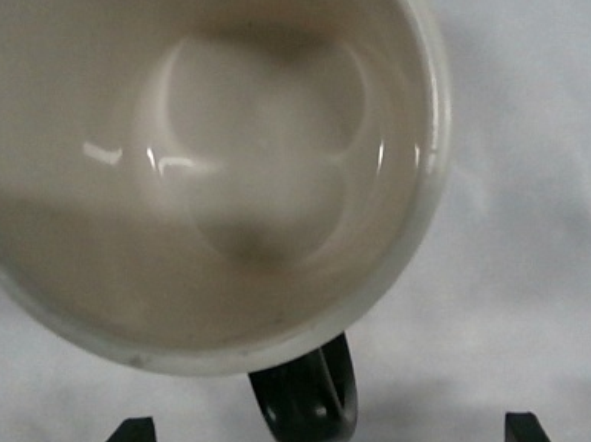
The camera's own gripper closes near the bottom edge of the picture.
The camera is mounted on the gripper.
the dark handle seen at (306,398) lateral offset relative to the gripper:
3 mm to the left
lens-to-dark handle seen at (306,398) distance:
126 mm
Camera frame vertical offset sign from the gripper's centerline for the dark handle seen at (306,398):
up
